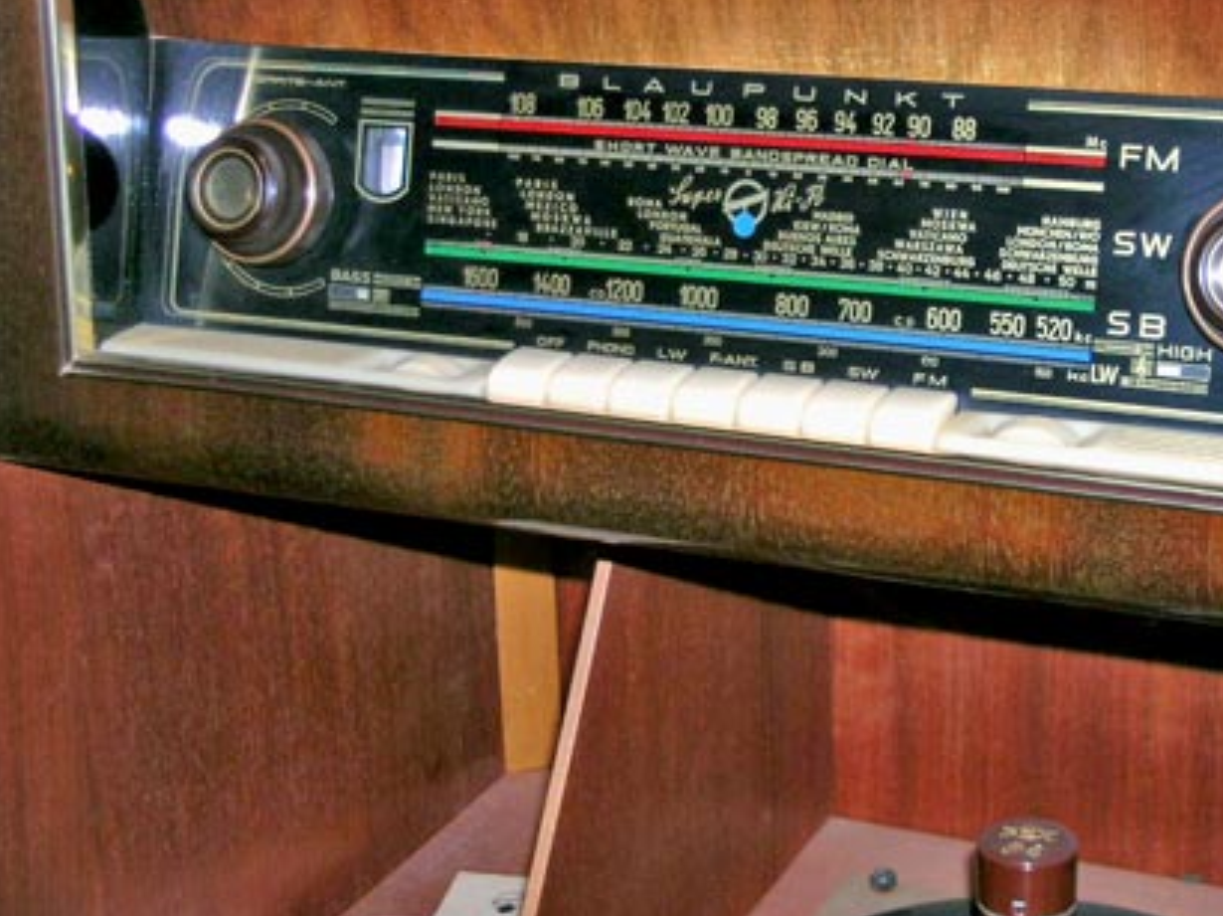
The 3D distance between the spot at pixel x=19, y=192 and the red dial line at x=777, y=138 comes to 31 centimetres.
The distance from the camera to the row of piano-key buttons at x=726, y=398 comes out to 105 centimetres.
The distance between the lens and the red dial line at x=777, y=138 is 107 centimetres.
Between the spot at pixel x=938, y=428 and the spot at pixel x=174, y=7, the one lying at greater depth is the spot at pixel x=174, y=7.
